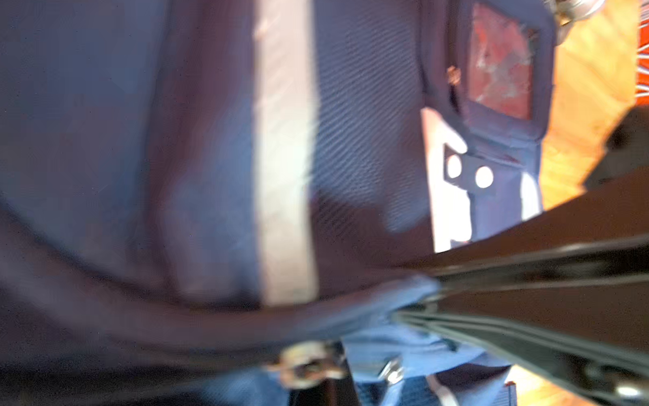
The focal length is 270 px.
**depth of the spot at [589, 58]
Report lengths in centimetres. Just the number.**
42.5

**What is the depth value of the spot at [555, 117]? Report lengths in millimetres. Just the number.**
371

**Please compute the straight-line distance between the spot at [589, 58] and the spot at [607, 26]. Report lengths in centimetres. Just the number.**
10.2

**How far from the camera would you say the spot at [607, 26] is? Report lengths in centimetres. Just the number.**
46.0

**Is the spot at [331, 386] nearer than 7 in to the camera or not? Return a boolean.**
True

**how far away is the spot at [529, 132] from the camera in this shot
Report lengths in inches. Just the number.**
9.9

